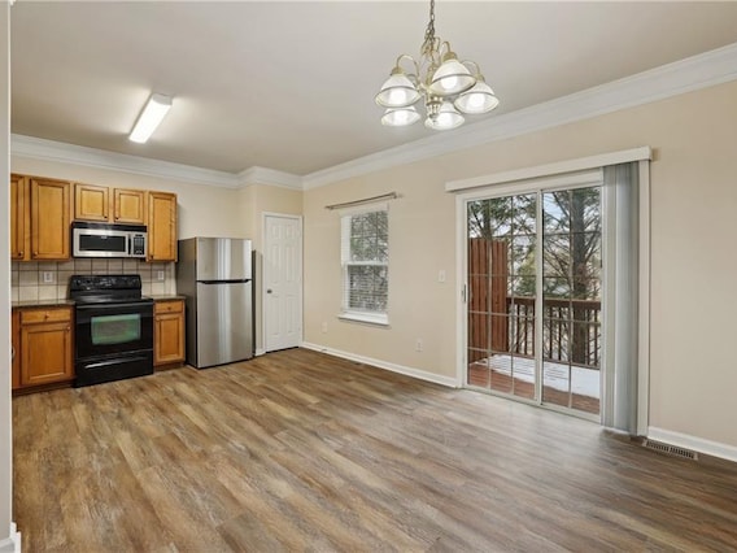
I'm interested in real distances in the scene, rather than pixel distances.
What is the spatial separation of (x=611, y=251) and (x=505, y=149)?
4.42ft

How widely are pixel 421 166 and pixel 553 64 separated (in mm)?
1782

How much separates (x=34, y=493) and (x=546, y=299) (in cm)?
392

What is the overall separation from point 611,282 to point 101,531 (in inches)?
144

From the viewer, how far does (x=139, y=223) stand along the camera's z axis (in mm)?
4505

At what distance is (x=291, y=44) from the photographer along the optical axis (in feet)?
7.83

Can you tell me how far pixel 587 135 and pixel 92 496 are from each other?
4.30 meters

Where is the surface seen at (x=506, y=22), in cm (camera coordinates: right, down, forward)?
(81, -151, 223)

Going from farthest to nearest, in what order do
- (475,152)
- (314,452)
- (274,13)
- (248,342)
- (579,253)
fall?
(248,342), (475,152), (579,253), (314,452), (274,13)

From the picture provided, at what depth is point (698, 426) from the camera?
107 inches

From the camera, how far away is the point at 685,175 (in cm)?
274

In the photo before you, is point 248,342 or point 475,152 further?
point 248,342

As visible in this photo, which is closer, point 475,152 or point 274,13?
point 274,13

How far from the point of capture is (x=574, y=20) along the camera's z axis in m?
2.23

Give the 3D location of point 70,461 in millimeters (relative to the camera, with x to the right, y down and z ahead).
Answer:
(-1970, 1220, 2323)

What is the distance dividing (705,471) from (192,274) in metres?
5.10

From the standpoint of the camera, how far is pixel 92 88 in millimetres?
2879

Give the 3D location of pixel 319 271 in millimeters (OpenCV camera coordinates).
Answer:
(-762, -70, 5589)

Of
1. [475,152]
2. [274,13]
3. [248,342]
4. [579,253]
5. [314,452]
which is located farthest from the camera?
[248,342]

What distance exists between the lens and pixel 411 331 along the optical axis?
4.42 m

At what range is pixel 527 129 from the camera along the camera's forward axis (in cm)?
349

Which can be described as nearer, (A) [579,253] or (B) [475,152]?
(A) [579,253]

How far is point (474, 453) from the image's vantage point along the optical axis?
8.50 ft
